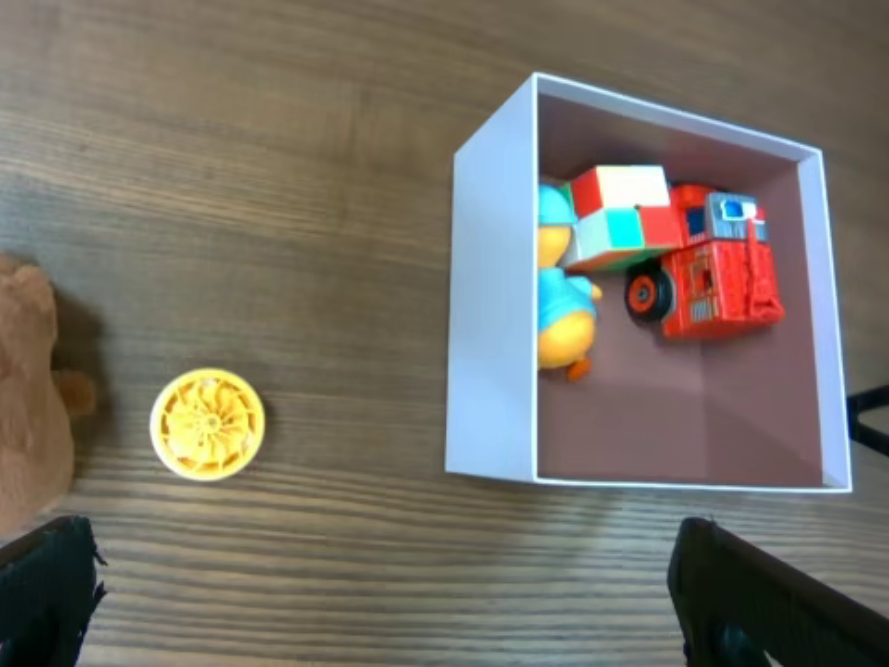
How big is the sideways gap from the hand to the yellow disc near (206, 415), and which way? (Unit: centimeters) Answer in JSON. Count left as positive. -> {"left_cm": 8.2}
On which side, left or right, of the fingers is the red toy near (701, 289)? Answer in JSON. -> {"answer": "right"}
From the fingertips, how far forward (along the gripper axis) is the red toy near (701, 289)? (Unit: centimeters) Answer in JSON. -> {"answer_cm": 24.6}
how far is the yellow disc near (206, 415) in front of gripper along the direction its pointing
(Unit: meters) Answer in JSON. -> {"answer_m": 0.158}
